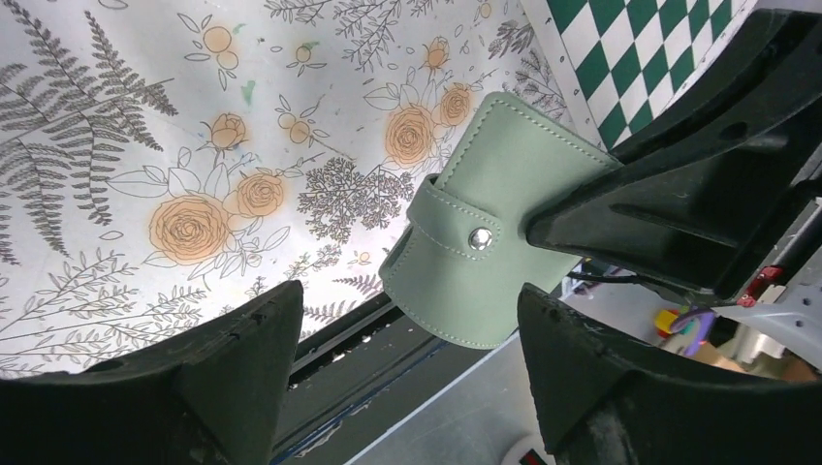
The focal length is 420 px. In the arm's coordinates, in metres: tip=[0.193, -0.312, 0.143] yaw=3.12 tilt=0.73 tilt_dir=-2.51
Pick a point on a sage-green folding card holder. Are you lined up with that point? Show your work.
Sage-green folding card holder: at (460, 263)
Where the gripper would land if lowered vertically: (279, 187)
Offset right in the picture ≈ 0.035 m
Offset up in the picture ≈ -0.007 m
Picture right, in the arm's axes = (cos(yaw), sin(yaw)) = (cos(3.12), sin(3.12)) = (-1.000, 0.022)
Picture up, in the arm's axes = (-sin(yaw), cos(yaw)) = (-0.022, -1.000)
Move = offset right × picture right + offset up × picture up = 0.035 × (-1.000, 0.022) + (-0.007) × (-0.022, -1.000) = (-0.035, 0.008) m
New position = tip + move = (0.193, -0.312) + (-0.035, 0.008) = (0.158, -0.304) m
Length of the move = √((-0.035)² + 0.008²) = 0.036 m
Lined up (within 0.02 m)? 0.036 ≥ 0.02, so no
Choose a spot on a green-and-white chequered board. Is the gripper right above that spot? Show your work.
Green-and-white chequered board: at (629, 48)
Where the gripper would land if lowered vertically: (279, 187)
Offset right in the picture ≈ 0.332 m
Offset up in the picture ≈ 0.070 m
Picture right, in the arm's axes = (cos(yaw), sin(yaw)) = (cos(3.12), sin(3.12)) = (-1.000, 0.022)
Picture up, in the arm's axes = (-sin(yaw), cos(yaw)) = (-0.022, -1.000)
Move = offset right × picture right + offset up × picture up = 0.332 × (-1.000, 0.022) + 0.070 × (-0.022, -1.000) = (-0.334, -0.063) m
New position = tip + move = (0.193, -0.312) + (-0.334, -0.063) = (-0.141, -0.375) m
Length of the move = √((-0.334)² + (-0.063)²) = 0.340 m
Lined up (within 0.02 m)? 0.340 ≥ 0.02, so no
